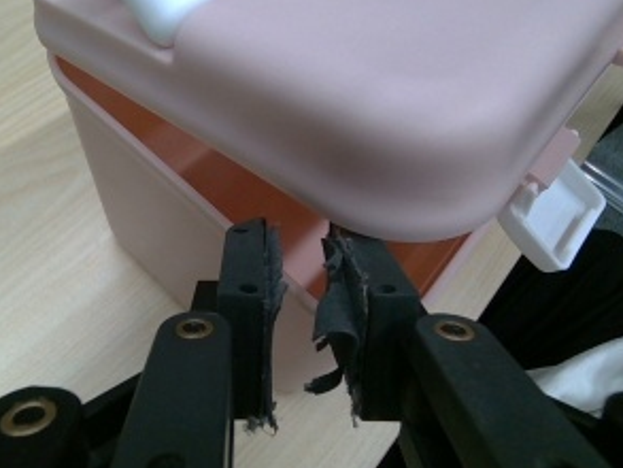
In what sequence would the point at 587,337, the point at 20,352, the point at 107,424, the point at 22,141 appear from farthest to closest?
1. the point at 587,337
2. the point at 22,141
3. the point at 20,352
4. the point at 107,424

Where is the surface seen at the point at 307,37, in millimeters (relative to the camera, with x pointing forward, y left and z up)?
(101, 1, 43)

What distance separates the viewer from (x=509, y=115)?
89 millimetres

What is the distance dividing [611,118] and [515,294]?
170 millimetres

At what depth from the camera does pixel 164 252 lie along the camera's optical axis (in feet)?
0.658

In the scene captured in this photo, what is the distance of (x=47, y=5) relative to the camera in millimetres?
131

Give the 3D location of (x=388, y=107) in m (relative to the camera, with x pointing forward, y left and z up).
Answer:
(0.085, -0.013, 0.023)

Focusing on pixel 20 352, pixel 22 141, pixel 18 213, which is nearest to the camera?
pixel 20 352

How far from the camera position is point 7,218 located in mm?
246

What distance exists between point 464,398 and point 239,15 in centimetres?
9.4

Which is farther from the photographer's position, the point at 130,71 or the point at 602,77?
the point at 602,77

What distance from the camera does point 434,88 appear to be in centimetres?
8.7

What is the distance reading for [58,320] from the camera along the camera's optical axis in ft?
0.745

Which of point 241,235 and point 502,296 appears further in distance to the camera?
point 502,296

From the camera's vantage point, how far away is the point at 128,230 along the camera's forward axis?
0.219m

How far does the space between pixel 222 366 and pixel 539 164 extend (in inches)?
5.87

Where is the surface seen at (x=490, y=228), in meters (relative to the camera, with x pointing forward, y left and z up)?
(0.318, -0.116, 0.003)

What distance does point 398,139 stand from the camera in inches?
3.35

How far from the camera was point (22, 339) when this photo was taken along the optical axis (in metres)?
0.218

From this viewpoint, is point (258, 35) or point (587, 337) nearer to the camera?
point (258, 35)

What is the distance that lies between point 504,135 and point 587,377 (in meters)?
0.277

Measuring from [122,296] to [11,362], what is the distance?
61mm

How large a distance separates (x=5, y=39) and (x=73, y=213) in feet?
0.523
